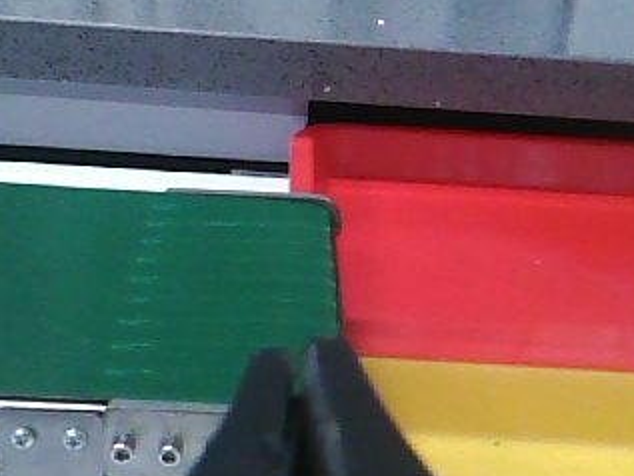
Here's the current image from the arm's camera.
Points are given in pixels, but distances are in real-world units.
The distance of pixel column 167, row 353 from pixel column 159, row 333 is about 1.3 cm.
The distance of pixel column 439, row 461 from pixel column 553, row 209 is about 25.5 cm.
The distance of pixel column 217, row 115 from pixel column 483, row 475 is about 30.4 cm.
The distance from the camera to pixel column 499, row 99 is 59.6 cm.
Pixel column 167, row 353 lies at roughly 33.5 cm from the camera.
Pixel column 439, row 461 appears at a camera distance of 40.1 cm.
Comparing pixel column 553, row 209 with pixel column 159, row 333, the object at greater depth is pixel column 553, row 209.
